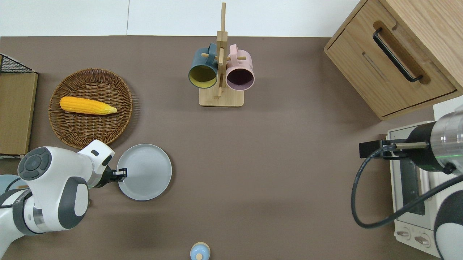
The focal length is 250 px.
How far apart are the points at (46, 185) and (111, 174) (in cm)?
22.2
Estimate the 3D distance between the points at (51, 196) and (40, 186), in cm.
3.0
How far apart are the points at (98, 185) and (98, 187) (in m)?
0.016
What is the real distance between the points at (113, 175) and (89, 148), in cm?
11.7
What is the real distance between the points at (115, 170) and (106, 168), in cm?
4.2
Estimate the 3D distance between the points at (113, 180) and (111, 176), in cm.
4.9
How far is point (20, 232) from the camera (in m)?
0.513
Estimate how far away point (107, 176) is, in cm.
69.7
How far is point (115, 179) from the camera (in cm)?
77.5
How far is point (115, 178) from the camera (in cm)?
77.5
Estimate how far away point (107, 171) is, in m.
0.699
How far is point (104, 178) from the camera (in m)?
0.686
